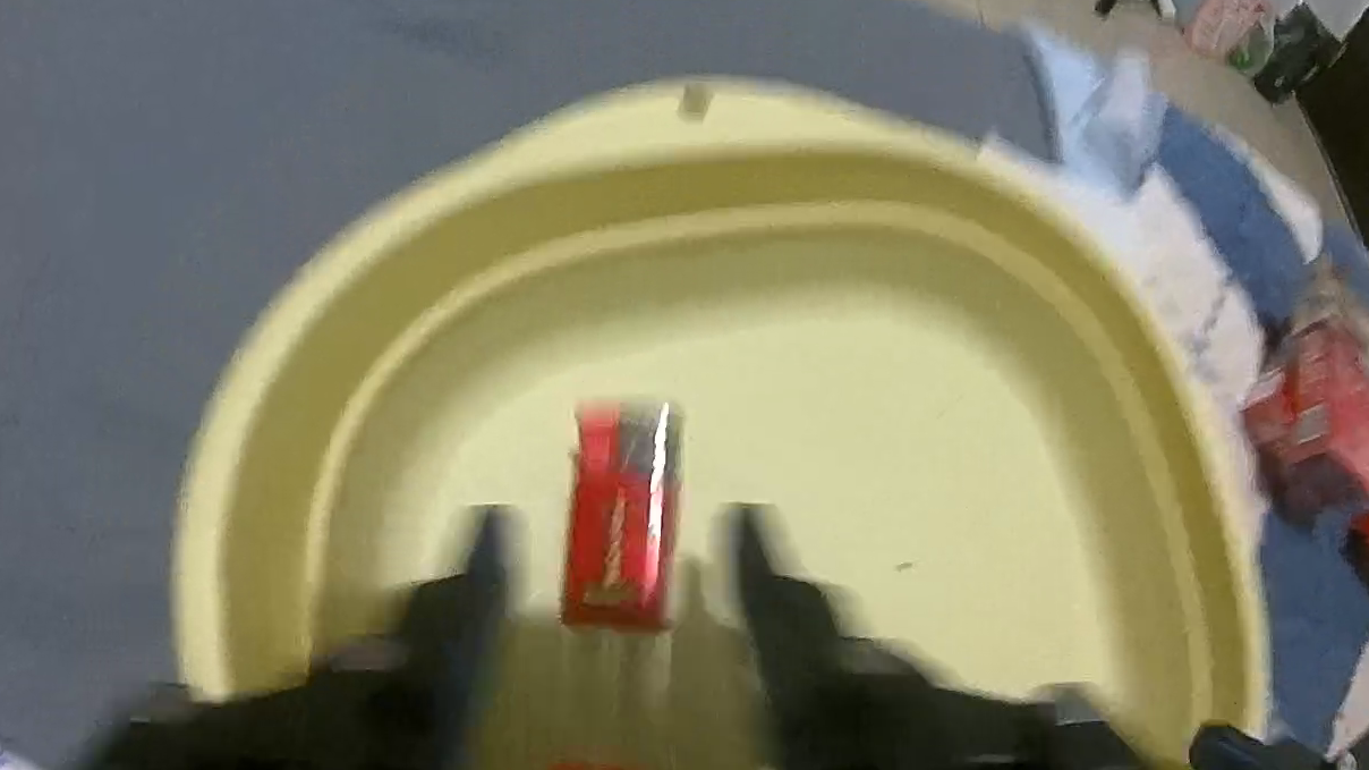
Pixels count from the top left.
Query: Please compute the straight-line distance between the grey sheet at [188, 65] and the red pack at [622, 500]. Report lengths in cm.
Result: 19.1cm
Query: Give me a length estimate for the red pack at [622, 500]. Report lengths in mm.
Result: 48mm
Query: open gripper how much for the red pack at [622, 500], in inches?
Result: 0.9in
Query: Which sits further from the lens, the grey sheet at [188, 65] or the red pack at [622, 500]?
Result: the grey sheet
